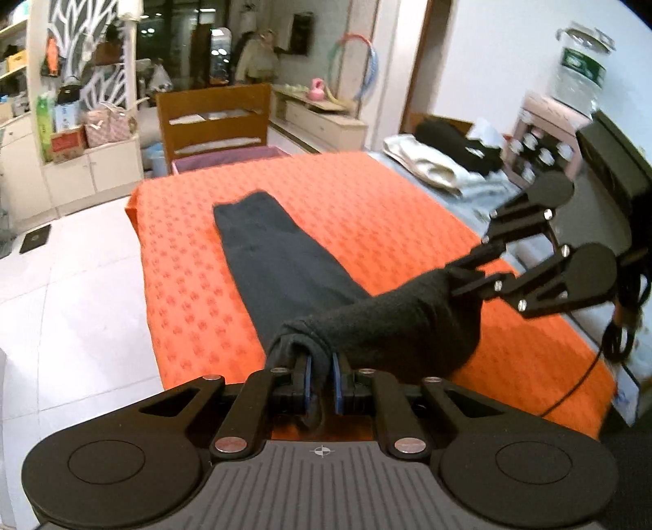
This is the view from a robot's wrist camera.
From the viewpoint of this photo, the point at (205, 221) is 42.8 cm away.
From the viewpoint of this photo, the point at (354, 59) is 253.1 cm away.
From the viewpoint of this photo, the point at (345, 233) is 45.2 cm away.
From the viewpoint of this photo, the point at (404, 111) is 270.1 cm away.
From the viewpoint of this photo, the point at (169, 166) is 88.5 cm away.
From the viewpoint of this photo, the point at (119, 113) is 150.2 cm away.
